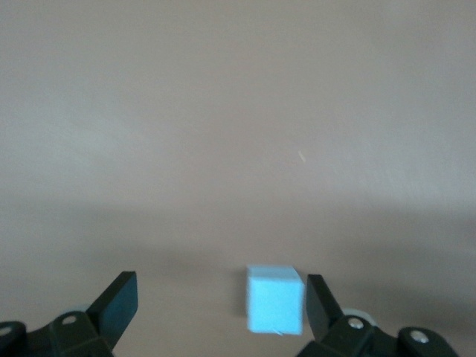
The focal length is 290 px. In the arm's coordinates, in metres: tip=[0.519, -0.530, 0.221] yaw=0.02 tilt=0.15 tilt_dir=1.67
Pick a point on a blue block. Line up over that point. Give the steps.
Blue block: pixel (275, 297)
Going straight down, the gripper lands at: (235, 238)
Gap right in the picture ≈ 0.047 m
Gap up in the picture ≈ -0.063 m
Picture right, in the arm's axes = (cos(yaw), sin(yaw)) = (cos(0.02), sin(0.02)) = (1.000, 0.020)
Picture up, in the arm's axes = (-sin(yaw), cos(yaw)) = (-0.020, 1.000)
Move = gap right * picture right + gap up * picture up = 0.047 * (1.000, 0.020) + (-0.063) * (-0.020, 1.000) = (0.048, -0.062) m
New position = tip + move = (0.519, -0.530) + (0.048, -0.062) = (0.567, -0.592) m
Length of the move = sqrt(0.048^2 + (-0.062)^2) = 0.078 m
Lined up to begin with (within 0.02 m)? 0.078 >= 0.02, so no
